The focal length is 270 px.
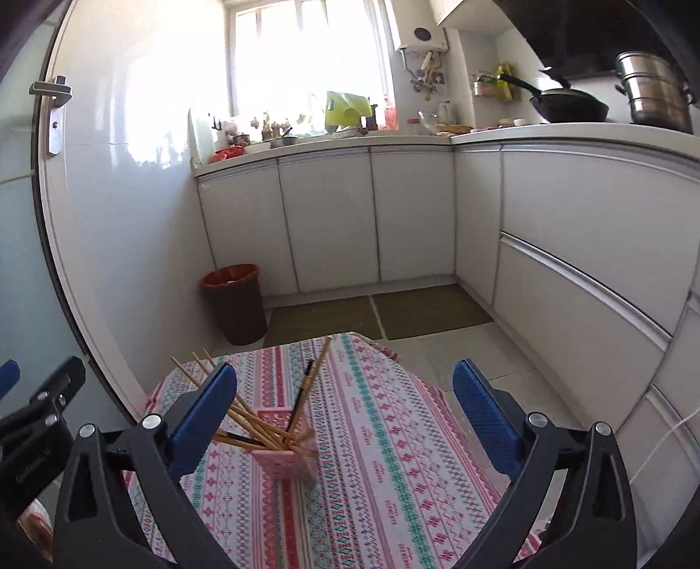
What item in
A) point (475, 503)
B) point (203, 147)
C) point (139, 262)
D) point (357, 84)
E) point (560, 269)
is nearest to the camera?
point (475, 503)

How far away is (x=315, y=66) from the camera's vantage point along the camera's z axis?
1330 millimetres

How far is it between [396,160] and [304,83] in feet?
3.21

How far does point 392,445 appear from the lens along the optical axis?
36.7 cm

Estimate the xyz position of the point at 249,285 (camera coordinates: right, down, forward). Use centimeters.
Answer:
(-38.3, -1.6, 102.9)

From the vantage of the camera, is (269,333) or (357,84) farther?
(357,84)

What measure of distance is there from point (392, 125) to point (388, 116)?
0.245 ft

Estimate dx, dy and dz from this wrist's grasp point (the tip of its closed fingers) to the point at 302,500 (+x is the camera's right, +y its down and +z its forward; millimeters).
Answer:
(-61, 259, 160)

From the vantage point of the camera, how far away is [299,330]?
1.16m

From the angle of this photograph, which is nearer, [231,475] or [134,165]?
[231,475]

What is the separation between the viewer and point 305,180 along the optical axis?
3.584ft

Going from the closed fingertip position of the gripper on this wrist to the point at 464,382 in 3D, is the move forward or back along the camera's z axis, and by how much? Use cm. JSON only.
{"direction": "back", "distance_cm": 3.3}

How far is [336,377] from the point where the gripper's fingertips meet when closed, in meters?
0.42

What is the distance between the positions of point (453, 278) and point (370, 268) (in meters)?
0.46

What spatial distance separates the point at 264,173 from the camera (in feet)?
3.48

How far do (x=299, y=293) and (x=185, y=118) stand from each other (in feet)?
3.40

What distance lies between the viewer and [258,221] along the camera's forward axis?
3.770 feet

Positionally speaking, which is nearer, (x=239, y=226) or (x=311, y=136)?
(x=239, y=226)

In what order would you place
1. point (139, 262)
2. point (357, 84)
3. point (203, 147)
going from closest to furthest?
point (139, 262) → point (203, 147) → point (357, 84)

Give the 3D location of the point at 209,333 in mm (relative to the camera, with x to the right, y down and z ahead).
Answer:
(-602, 194, 1075)

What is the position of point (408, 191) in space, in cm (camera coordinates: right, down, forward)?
(28.2, -44.0, 114.1)

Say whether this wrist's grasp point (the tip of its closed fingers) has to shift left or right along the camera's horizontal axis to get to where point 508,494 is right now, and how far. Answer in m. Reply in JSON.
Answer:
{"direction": "right", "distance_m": 0.038}

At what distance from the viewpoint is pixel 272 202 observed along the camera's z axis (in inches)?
44.08

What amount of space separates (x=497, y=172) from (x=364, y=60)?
4.250ft

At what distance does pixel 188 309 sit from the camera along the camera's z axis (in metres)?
0.92

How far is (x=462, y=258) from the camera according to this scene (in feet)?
3.96

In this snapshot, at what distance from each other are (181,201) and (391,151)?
0.91m
